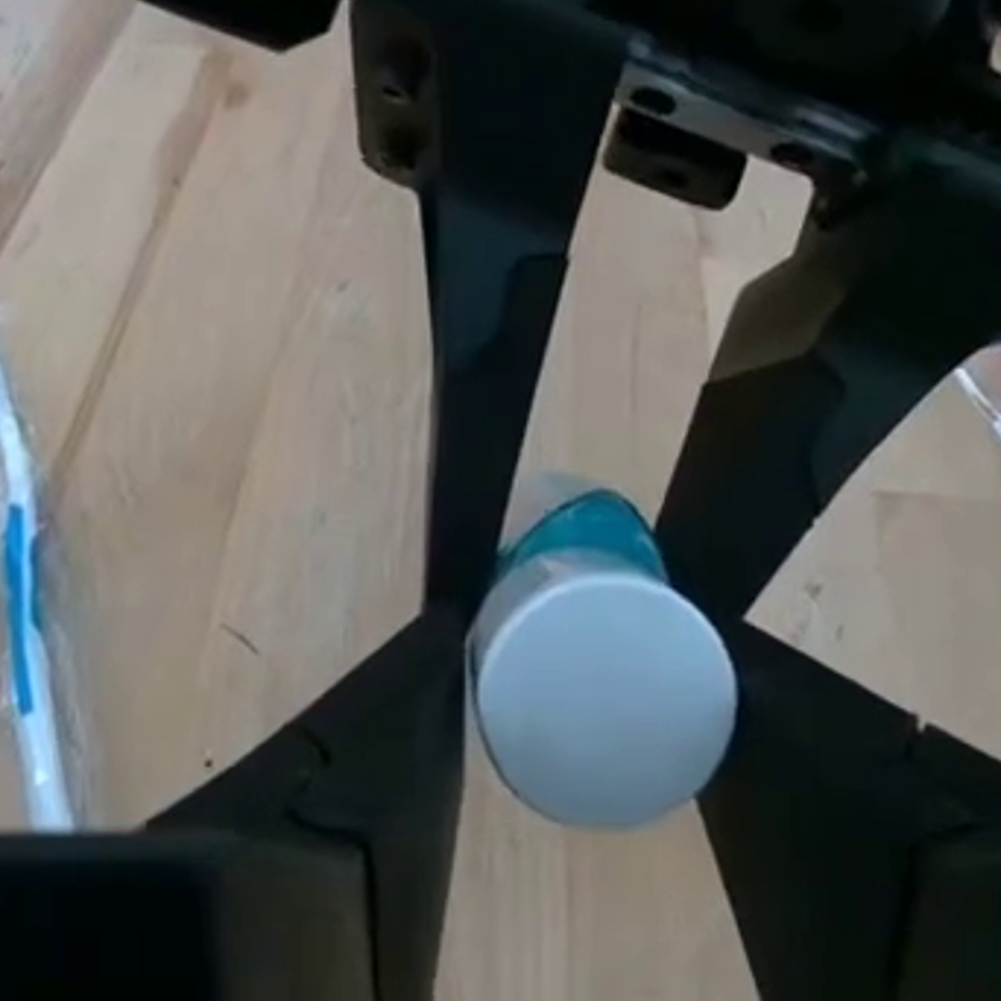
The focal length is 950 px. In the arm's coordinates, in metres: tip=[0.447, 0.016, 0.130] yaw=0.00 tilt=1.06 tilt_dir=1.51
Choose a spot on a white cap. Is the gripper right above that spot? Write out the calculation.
White cap: at (601, 654)
Going straight down, the gripper lands at: (570, 637)
Gap right in the image: about -0.002 m
Gap up in the image: about -0.013 m
Image right, in the arm's axes = (cos(yaw), sin(yaw)) = (cos(0.00), sin(0.00)) = (1.000, 0.000)
Image up, in the arm's axes = (-sin(yaw), cos(yaw)) = (0.000, 1.000)
Move = gap right * image right + gap up * image up = -0.002 * (1.000, 0.000) + (-0.013) * (0.000, 1.000) = (-0.002, -0.013) m
Target = tip + move = (0.447, 0.016) + (-0.002, -0.013) = (0.445, 0.003) m
Distance to move = sqrt((-0.002)^2 + (-0.013)^2) = 0.013 m
Lined up (within 0.02 m)? 0.013 < 0.02, so yes
